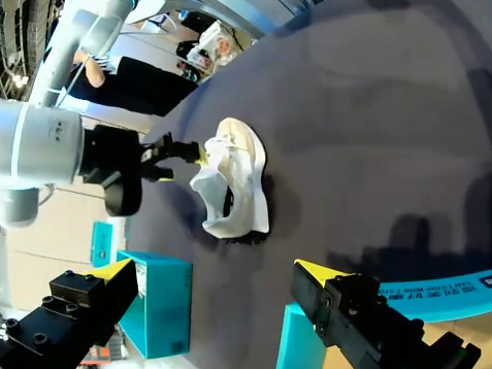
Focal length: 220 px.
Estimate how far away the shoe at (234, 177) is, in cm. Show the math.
Real size: about 13.8 cm
Endpoints: (192, 180), (261, 176)
Apparent size = sqrt((261 - 192)^2 + (180 - 176)^2) = 69 px
Depth = focal length * real size / apparent size = 220 * 13.8 / 69 = 44.0 cm
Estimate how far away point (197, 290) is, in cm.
54.8
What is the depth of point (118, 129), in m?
0.261
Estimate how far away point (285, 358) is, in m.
0.175
